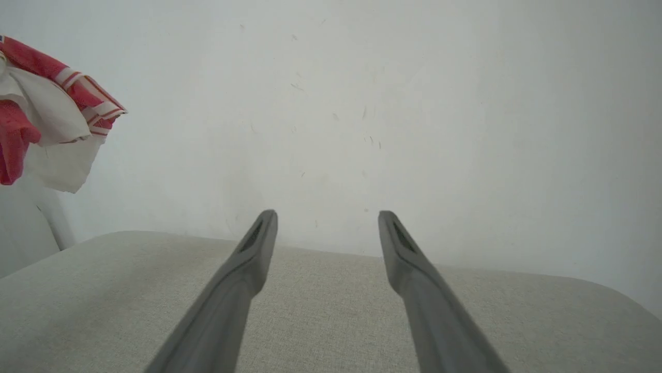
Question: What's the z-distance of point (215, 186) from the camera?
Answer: about 27.0 in

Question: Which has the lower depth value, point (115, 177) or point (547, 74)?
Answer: point (547, 74)

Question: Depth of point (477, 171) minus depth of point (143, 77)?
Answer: about -5.1 in

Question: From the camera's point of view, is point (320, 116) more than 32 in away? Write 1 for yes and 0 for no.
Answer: 0

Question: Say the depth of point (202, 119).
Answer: about 24.9 in

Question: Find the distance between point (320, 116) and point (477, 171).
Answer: about 13.6 in

